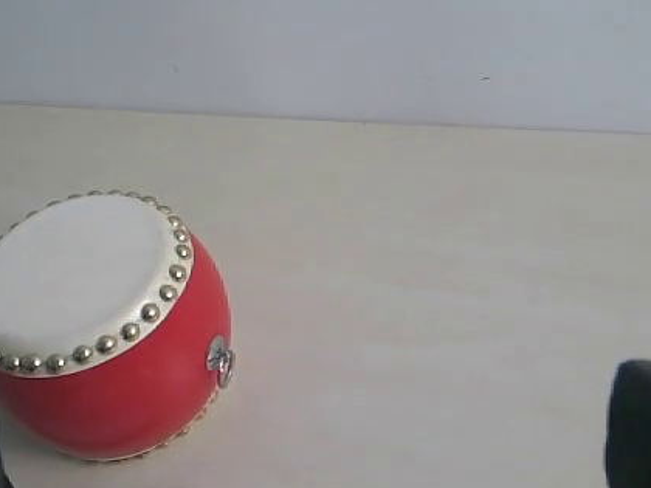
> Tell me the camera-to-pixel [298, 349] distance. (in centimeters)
47.3 centimeters
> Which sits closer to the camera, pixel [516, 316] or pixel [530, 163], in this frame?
pixel [516, 316]
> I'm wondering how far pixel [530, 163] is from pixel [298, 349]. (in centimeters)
22.4 centimeters
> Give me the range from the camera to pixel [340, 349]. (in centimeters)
46.8 centimeters
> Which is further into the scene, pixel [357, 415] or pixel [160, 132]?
pixel [160, 132]
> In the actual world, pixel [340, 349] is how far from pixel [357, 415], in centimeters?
4.7 centimeters
